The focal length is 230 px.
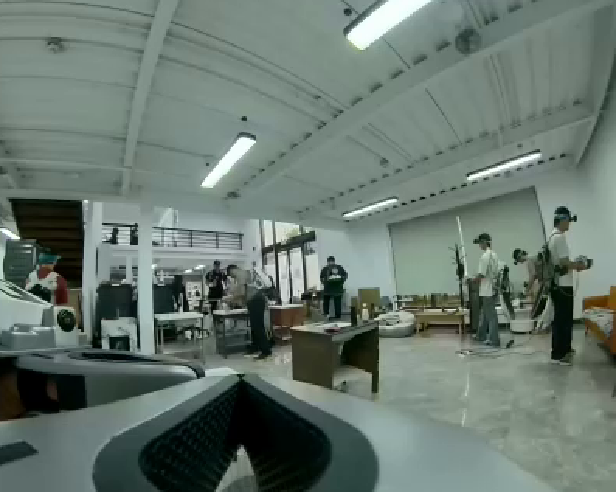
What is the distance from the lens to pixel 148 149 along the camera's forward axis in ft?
7.52

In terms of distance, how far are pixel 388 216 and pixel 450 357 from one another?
350.5cm

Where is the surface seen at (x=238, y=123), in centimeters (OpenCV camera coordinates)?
(-68.8, -133.2, 229.4)

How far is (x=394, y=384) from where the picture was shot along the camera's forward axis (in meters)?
2.38

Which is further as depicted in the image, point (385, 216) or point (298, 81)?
point (385, 216)

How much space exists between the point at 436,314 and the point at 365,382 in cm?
273.0

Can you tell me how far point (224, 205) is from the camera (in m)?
4.20

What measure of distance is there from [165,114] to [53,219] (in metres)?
3.11

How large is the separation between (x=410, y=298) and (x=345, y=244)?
2048 mm

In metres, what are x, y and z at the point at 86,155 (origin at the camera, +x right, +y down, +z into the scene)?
(-2.633, -1.204, 1.975)

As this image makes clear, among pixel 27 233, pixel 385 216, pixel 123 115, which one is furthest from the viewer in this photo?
pixel 385 216

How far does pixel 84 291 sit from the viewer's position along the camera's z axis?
2.43 meters

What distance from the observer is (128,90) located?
1441 mm

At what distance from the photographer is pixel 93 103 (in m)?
1.39

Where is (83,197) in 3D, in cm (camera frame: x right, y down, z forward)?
(-328.2, -80.9, 245.4)

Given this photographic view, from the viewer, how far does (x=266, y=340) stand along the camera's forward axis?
3641mm

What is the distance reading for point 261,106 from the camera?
2.12 m

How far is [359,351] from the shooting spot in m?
2.37

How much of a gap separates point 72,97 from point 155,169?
5.093 feet

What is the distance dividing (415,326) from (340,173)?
339.5 centimetres

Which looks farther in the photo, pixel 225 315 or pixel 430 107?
pixel 225 315

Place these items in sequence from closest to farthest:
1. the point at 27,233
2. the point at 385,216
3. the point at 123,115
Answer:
the point at 123,115
the point at 27,233
the point at 385,216
